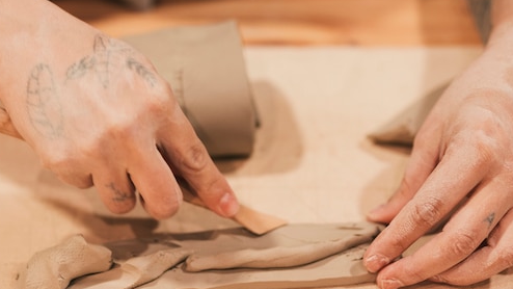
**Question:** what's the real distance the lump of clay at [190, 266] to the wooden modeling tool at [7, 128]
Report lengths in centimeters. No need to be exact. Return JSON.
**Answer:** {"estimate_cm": 13}

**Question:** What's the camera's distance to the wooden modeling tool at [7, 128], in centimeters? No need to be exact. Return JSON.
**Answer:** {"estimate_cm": 55}

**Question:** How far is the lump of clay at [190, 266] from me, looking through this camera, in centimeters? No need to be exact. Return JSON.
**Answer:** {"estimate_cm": 57}

